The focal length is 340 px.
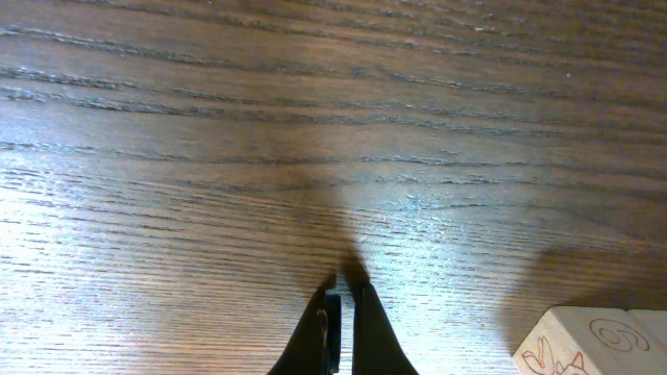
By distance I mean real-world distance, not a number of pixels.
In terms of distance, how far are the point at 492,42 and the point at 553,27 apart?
1.2 centimetres

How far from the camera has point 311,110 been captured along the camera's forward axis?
0.225 feet

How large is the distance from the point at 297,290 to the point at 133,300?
0.044m

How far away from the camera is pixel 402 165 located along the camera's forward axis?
77mm

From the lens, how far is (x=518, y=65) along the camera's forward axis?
0.068 m

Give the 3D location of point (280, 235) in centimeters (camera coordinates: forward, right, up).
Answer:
(8.4, -1.3, -1.2)

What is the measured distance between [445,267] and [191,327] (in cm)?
7.5

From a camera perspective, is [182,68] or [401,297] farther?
[401,297]

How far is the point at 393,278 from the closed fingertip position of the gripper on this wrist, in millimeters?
19

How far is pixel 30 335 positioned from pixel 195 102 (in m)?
0.085

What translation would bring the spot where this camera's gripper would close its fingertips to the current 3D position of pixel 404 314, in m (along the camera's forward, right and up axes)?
(0.009, 0.023, -0.005)

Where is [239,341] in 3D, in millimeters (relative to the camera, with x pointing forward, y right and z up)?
(103, -29, -47)

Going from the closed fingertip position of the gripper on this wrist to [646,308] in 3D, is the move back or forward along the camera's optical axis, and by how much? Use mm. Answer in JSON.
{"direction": "forward", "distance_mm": 21}

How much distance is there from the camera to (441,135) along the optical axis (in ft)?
0.244

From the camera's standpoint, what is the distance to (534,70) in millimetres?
69

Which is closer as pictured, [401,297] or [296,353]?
[296,353]

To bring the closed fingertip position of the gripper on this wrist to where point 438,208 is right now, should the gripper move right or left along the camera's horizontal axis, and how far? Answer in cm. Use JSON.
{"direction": "right", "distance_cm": 2.7}

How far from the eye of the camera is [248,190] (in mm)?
76

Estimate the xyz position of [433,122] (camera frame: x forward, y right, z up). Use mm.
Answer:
(72, 21, 14)

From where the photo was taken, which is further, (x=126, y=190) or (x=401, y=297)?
(x=401, y=297)

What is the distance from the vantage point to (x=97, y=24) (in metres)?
0.057

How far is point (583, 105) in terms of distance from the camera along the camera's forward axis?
0.074 m

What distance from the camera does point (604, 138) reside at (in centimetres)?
7.9

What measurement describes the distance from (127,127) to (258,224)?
34 mm
